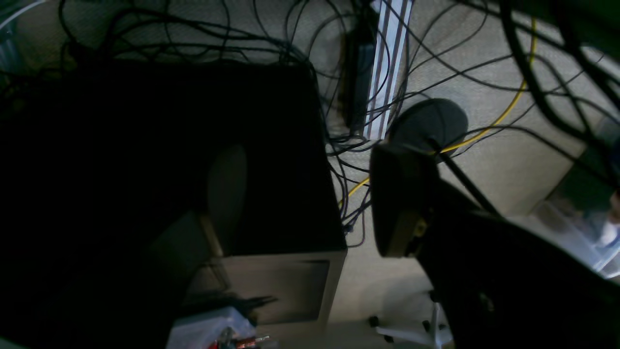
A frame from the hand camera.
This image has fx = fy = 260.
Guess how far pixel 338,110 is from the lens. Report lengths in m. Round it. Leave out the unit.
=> 0.66
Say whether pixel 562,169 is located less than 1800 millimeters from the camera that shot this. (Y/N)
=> Y
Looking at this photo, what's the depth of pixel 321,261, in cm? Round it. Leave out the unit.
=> 25
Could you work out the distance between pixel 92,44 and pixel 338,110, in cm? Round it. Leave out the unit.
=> 54
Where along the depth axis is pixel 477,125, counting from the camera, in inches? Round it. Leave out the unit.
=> 30
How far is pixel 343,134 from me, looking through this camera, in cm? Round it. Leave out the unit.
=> 70
